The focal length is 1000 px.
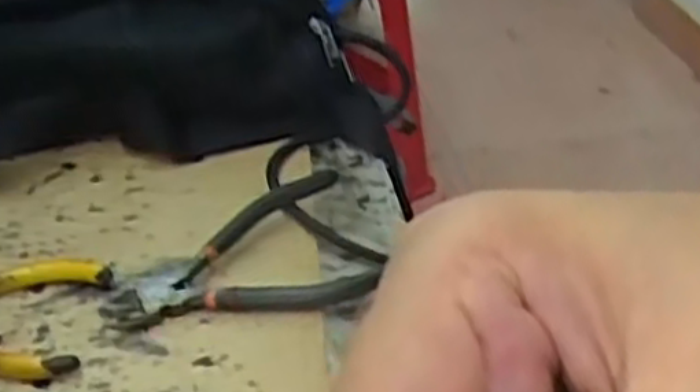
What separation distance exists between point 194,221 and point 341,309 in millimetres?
104

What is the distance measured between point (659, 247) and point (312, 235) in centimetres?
32.3

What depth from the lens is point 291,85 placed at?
0.53m

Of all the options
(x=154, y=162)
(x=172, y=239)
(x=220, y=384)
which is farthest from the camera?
(x=154, y=162)

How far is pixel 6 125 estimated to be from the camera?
0.53m

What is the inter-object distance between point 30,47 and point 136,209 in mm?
105

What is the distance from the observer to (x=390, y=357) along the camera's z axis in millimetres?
144

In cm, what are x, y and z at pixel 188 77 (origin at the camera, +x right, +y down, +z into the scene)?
(-8.5, -6.3, 52.4)

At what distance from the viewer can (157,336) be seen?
41.9 cm

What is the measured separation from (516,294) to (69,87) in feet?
1.36

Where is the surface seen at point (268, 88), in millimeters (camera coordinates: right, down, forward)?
(-44, -57, 532)

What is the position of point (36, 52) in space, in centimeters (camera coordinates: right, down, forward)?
(-16.5, -7.6, 52.0)

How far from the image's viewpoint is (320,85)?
0.54 m

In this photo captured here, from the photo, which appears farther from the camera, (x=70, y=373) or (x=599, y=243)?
(x=70, y=373)

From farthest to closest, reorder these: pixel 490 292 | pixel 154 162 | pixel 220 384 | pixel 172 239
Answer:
pixel 154 162 → pixel 172 239 → pixel 220 384 → pixel 490 292

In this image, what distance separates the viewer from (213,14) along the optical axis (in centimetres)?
51.7

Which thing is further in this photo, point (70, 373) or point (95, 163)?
point (95, 163)

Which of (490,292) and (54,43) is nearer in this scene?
(490,292)

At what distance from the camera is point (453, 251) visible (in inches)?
6.06

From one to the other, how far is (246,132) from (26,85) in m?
0.12

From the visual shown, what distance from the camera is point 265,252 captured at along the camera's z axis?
1.521 ft

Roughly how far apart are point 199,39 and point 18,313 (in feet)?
0.56

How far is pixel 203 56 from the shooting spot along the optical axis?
52.0 centimetres
